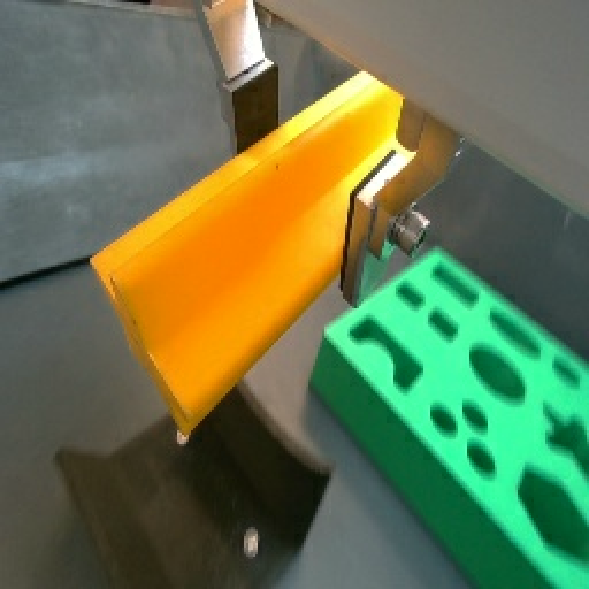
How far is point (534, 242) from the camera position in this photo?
0.478 m

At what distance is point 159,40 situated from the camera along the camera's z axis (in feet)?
1.458

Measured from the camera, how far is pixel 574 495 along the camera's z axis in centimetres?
26.2

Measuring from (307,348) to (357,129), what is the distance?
0.231 m

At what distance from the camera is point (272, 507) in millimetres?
245

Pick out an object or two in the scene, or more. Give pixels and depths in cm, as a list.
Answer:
- dark fixture (199,511): 23.6 cm
- green board (468,406): 29.9 cm

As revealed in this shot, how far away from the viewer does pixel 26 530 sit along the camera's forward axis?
0.697 feet

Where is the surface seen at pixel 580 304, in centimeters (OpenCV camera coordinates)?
(37.4, 1.0, 45.3)

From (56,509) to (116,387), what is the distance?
0.253 feet

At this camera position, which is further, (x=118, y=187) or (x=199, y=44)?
(x=199, y=44)

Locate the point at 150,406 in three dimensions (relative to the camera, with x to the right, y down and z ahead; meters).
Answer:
(-0.108, 0.066, 0.283)

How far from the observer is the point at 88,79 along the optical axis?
15.05 inches

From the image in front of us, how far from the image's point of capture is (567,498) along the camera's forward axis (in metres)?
0.264

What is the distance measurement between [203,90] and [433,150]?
1.479 feet

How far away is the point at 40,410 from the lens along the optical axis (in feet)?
0.848

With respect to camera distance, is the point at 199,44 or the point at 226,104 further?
the point at 199,44

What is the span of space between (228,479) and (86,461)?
0.092m

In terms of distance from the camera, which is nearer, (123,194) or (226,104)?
(226,104)
